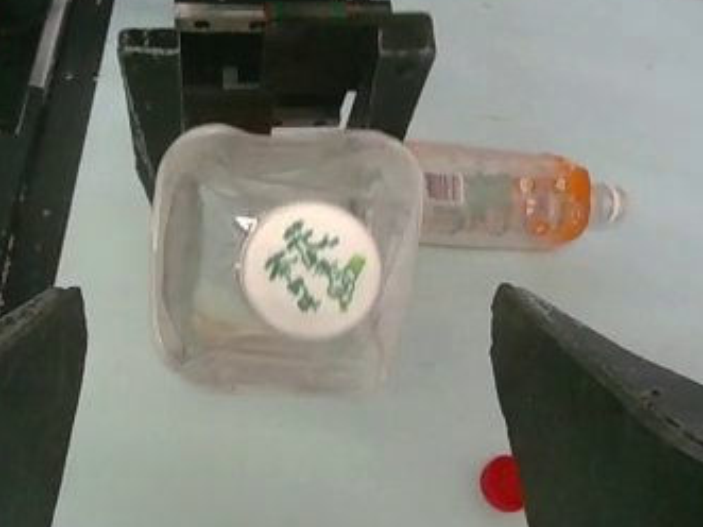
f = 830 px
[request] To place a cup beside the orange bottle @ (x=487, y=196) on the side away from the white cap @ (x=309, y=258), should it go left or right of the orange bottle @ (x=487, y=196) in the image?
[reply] Right
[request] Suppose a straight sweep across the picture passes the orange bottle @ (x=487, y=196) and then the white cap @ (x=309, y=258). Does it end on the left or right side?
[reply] Left
